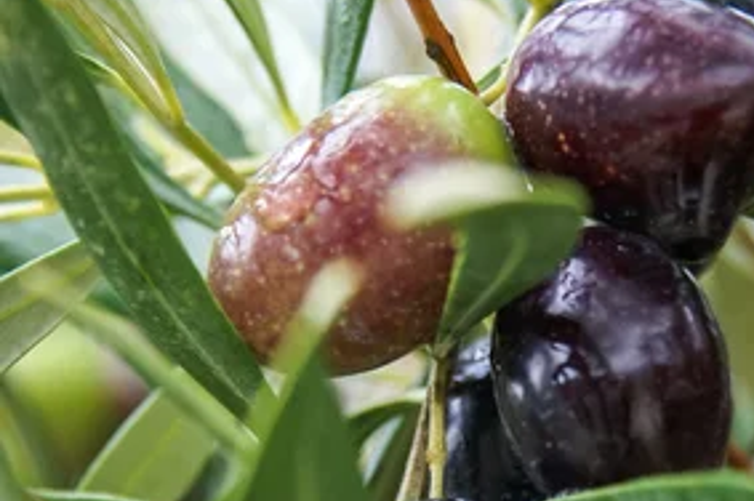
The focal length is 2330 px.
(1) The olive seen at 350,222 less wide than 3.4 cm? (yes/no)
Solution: yes
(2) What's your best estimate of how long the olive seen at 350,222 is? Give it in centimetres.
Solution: 2.4 cm
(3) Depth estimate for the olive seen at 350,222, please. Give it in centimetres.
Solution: 16.5 cm
